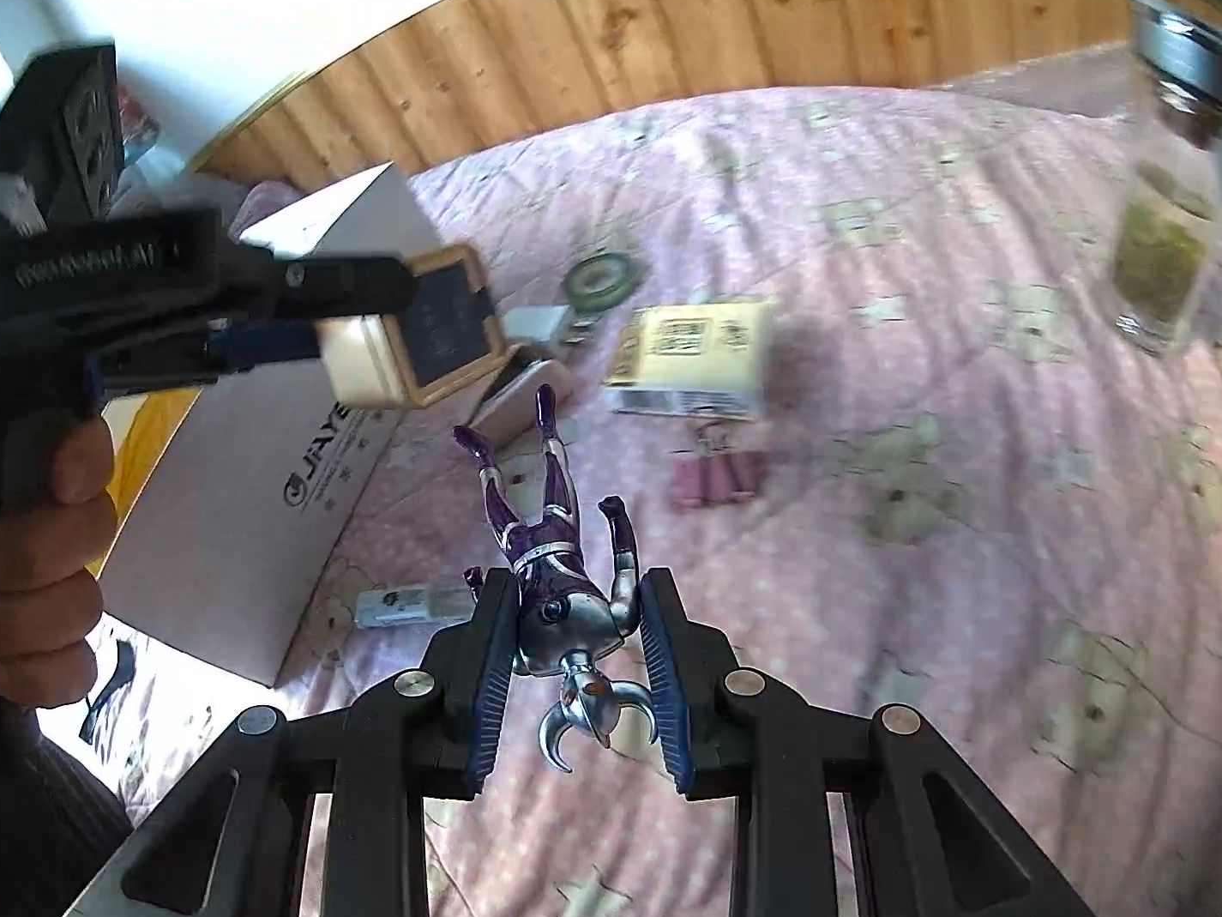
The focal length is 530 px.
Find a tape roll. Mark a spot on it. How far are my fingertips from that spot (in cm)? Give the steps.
Where the fingertips would meet: at (581, 592), depth: about 12.9 cm
Tape roll: at (598, 281), depth: about 32.2 cm
Forward = object depth - fingertip depth = 32.2 - 12.9 = 19.3 cm
Right of the fingertips: about 1.3 cm
Down from the fingertips: about -14.1 cm
Total distance = sqrt(forward^2 + right^2 + down^2) = sqrt(19.3^2 + 1.3^2 + (-14.1)^2) = 23.9 cm
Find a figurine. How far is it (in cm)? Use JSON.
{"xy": [569, 625], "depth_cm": 11.5}
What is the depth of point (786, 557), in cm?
18.9
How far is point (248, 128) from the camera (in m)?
0.620
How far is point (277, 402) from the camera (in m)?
0.240
